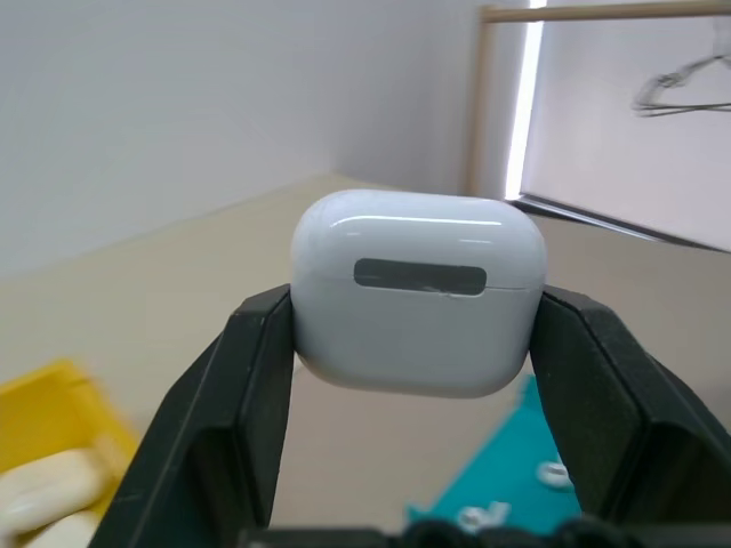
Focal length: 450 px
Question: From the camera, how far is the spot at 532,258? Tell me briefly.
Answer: The range from the camera to the spot at 532,258 is 8.2 centimeters.

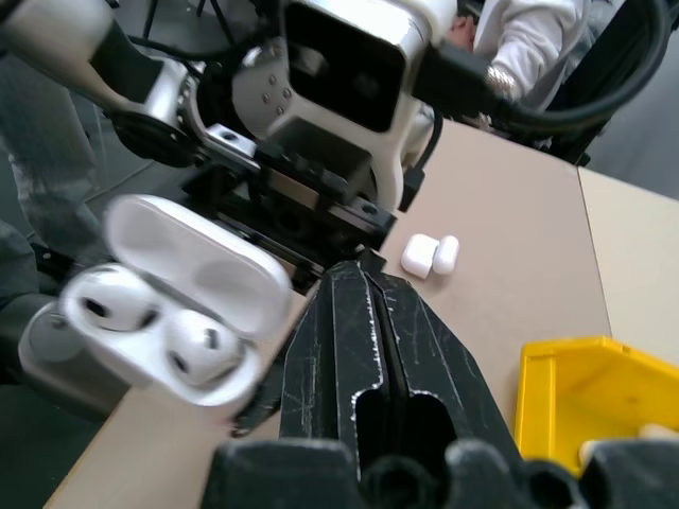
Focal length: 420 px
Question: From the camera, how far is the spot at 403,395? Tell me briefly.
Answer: The range from the camera to the spot at 403,395 is 6.0 centimeters.

